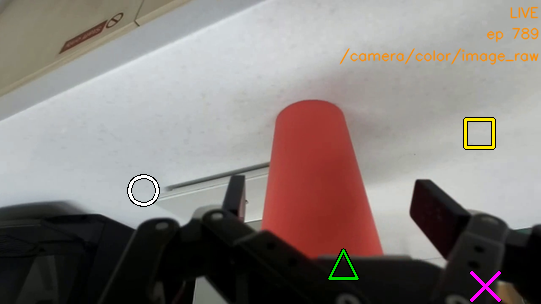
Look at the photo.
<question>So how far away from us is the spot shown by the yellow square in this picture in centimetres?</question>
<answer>27.6cm.</answer>
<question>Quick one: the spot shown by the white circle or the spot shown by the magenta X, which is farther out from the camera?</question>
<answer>The spot shown by the white circle, it's more distant.</answer>
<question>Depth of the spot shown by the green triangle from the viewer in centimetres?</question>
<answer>Maybe 9.3cm.</answer>
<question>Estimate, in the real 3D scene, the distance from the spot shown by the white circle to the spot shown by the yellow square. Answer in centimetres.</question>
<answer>Looks like 36.0cm.</answer>
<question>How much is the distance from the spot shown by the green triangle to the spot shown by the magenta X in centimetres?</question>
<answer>About 3.5cm.</answer>
